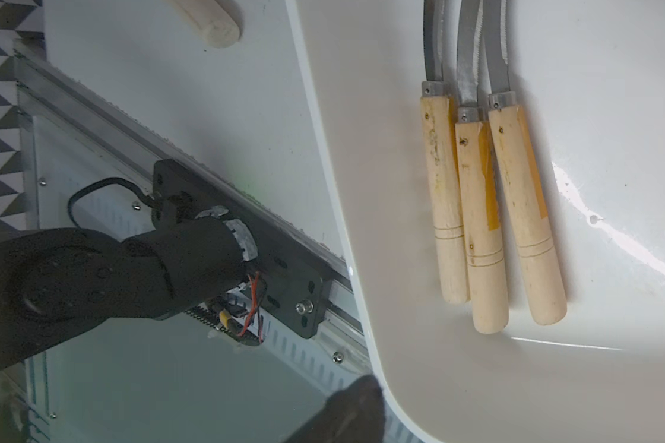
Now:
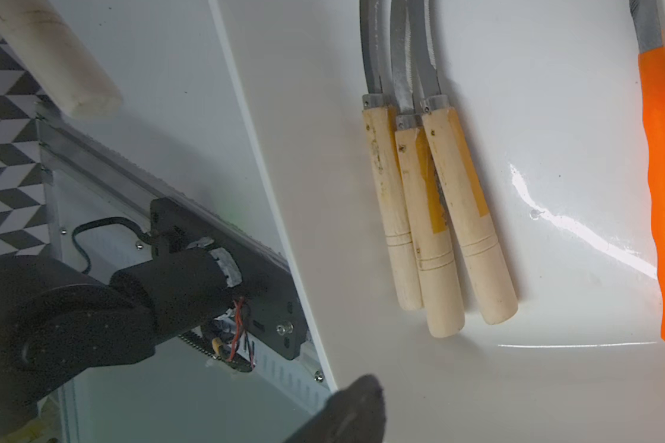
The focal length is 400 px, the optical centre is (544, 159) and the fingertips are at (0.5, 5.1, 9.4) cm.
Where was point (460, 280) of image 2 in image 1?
[508, 277]
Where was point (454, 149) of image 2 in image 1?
[521, 149]
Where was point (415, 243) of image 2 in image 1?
[467, 238]
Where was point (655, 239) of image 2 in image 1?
out of view
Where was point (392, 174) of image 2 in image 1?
[448, 166]
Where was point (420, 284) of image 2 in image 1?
[469, 279]
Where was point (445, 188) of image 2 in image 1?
[507, 187]
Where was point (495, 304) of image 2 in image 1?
[549, 306]
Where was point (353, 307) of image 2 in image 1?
[401, 298]
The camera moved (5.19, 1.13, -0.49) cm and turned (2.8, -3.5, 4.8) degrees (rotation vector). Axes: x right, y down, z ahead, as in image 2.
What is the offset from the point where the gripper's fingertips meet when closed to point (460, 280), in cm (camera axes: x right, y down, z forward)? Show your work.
In image 1: (508, 277)
Lens distortion: small
With the camera's turn undone = (508, 277) rotated by (-2.8, 3.5, -4.8) degrees = (543, 300)
Parallax in x = 543 - 460 = 83 px
Pixels from centre = 543 - 544 = -1 px
Depth = (focal length · move right - pixels from centre · move ahead) / parallax = (400 · 5.19 - (-1) · (-0.49)) / 83 = (2076 - 0.49) / 83 = 2075.51 / 83 = 25.0 cm
Right of the camera ≈ -5.3 cm
Down from the camera ≈ 7.1 cm
Offset = (right, down, depth) - fingertips = (-5.3, 7.1, 25.0) - (0.5, 5.1, 9.4) = (-5.8, 2.0, 15.6) cm
Is that point where the fingertips would close? no
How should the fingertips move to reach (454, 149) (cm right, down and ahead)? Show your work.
In image 1: (521, 149)
Lens distortion: small
With the camera's turn undone = (521, 149) rotated by (-2.8, 3.5, -4.8) degrees = (545, 169)
Parallax in x = 545 - 454 = 91 px
Pixels from centre = 545 - 544 = 1 px
Depth = (focal length · move right - pixels from centre · move ahead) / parallax = (400 · 5.19 - 1 · (-0.49)) / 91 = (2076 - (-0.49)) / 91 = 2076.49 / 91 = 22.8 cm
Right of the camera = (x - centre x) · depth / focal length = (454 - 544) · 22.8 / 400 = -5.1 cm
Down from the camera = (y - centre y) · depth / focal length = (149 - 159) · 22.8 / 400 = -0.6 cm
Offset = (right, down, depth) - fingertips = (-5.1, -0.6, 22.8) - (0.5, 5.1, 9.4) = (-5.6, -5.7, 13.4) cm
Is that point where the fingertips would close? no
